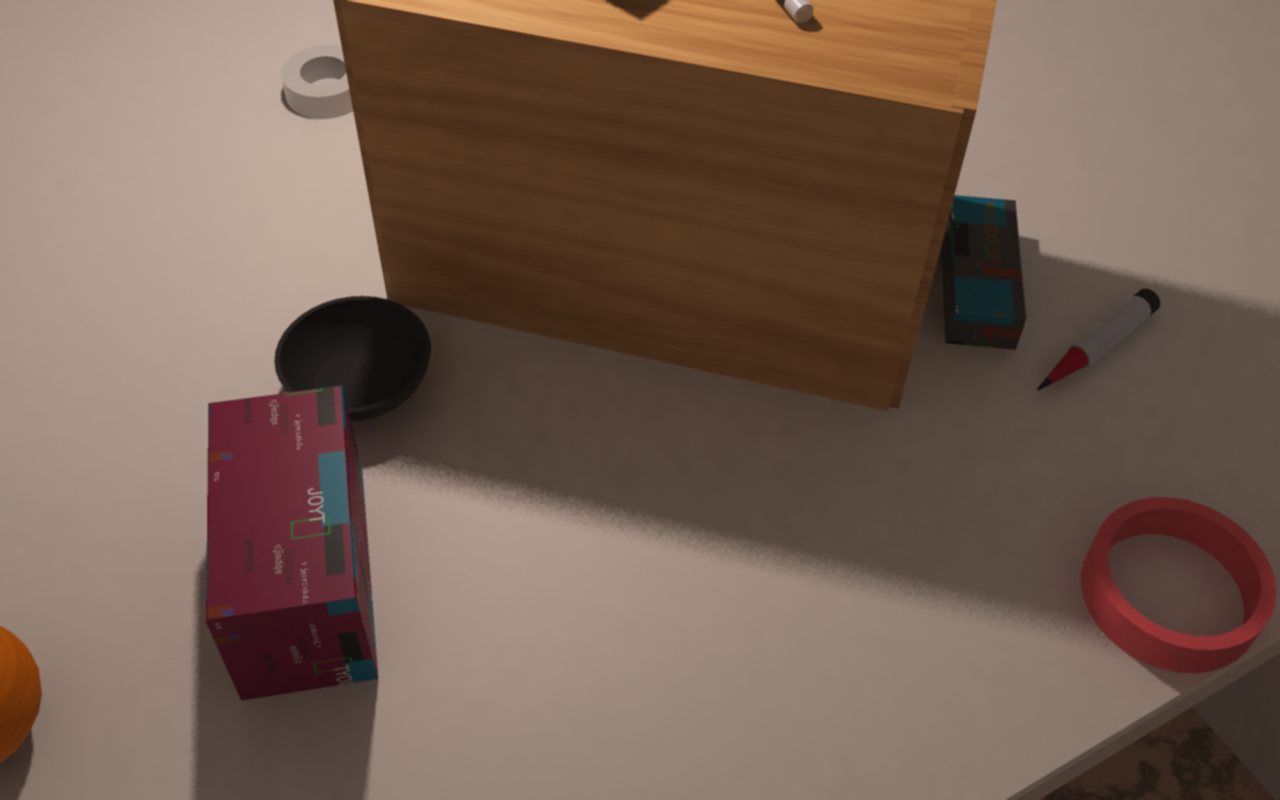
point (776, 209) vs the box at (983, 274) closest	point (776, 209)
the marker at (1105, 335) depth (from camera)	81.2 centimetres
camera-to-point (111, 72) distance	97.5 centimetres
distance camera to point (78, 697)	67.1 centimetres
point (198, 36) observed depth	100.3 centimetres
